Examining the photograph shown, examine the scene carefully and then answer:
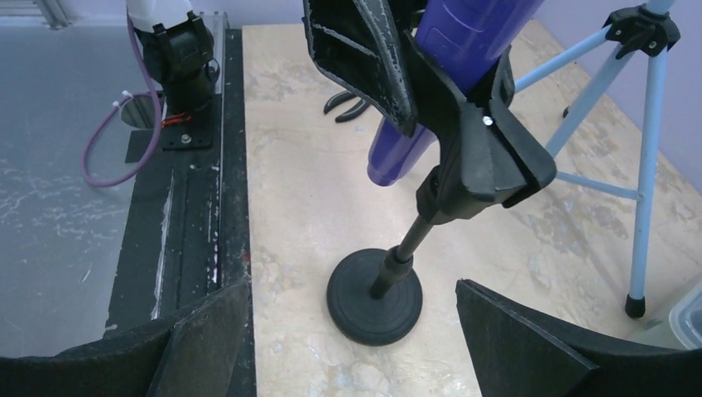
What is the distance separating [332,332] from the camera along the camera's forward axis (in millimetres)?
397

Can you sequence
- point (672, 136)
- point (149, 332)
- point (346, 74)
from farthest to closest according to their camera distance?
1. point (672, 136)
2. point (346, 74)
3. point (149, 332)

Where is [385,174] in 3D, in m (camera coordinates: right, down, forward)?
(0.019, -0.019, 0.249)

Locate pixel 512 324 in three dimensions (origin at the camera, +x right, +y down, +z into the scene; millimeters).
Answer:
(41, 32, 95)

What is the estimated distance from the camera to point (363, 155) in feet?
1.833

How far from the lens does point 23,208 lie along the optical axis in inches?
17.55

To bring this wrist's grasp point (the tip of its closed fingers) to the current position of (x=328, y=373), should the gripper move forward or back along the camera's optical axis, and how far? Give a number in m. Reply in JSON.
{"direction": "forward", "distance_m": 0.227}

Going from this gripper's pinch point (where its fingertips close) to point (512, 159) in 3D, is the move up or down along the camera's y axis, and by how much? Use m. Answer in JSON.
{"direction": "up", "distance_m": 0.052}

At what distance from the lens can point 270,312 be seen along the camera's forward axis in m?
0.405

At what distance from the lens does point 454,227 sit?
495 millimetres

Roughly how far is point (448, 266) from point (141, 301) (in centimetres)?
36.1

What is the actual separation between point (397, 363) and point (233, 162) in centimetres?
35.7

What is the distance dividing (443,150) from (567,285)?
404 millimetres

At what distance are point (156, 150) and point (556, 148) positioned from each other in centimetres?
56.3

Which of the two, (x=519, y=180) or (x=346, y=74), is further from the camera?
(x=346, y=74)

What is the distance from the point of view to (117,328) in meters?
0.374

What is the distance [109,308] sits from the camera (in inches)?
15.16

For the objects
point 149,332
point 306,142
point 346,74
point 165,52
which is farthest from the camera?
point 306,142

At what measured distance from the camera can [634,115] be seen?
2.195 feet

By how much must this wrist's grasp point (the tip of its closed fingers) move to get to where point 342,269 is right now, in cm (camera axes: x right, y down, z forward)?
(-1.6, 4.3, 28.0)

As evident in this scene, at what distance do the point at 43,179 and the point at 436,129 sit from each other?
21.83 inches

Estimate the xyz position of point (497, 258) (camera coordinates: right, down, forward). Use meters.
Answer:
(0.184, 0.073, 0.470)

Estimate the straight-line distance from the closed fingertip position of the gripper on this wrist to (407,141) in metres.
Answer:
0.099

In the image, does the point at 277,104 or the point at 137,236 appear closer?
the point at 137,236

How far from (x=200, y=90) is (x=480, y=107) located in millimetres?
515

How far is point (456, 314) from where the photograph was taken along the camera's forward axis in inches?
16.58

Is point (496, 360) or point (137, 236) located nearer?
point (496, 360)
